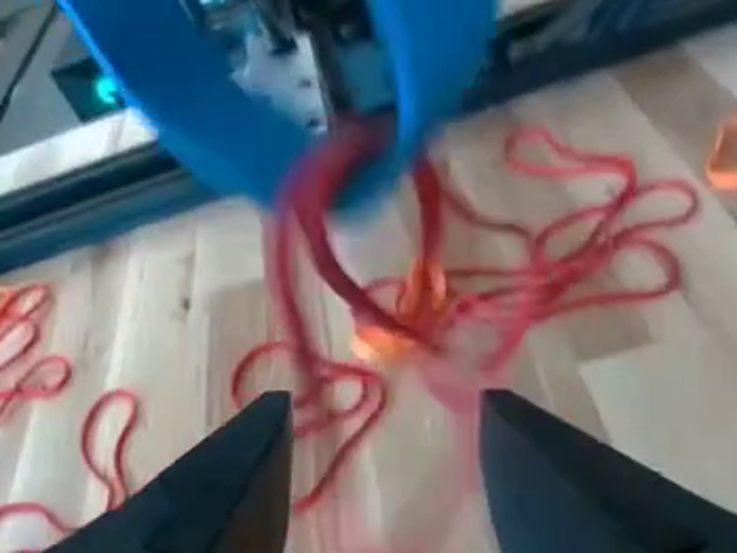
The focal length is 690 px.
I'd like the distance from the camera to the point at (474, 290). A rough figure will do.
32 centimetres
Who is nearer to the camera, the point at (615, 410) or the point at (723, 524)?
the point at (723, 524)
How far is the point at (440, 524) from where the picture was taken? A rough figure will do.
24 centimetres
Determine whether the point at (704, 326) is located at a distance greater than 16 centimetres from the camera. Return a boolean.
true
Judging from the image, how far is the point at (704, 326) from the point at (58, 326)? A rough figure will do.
34 centimetres
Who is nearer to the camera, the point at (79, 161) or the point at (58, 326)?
the point at (58, 326)
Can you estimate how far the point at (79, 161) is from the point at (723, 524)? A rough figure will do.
55 centimetres
